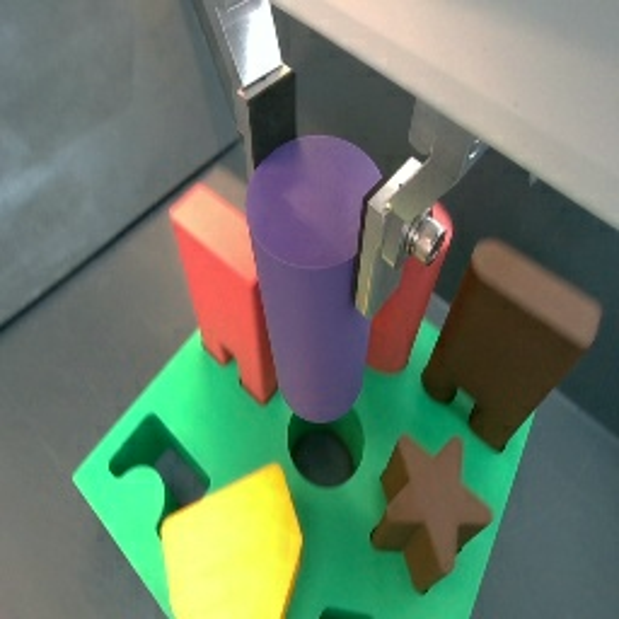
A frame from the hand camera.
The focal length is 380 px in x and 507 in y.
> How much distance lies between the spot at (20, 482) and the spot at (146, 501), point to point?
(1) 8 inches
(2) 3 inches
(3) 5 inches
3
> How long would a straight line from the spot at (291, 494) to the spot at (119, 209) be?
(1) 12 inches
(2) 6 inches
1
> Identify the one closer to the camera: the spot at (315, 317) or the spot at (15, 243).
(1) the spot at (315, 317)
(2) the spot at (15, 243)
1
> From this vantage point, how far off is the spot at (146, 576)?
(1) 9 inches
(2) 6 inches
1
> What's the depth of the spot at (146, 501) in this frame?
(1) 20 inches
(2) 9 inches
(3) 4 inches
2
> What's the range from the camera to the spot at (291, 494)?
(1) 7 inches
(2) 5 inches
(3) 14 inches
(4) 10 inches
4
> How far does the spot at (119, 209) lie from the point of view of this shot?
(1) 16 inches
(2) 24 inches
1
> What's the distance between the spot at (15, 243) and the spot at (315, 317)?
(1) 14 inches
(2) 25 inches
1
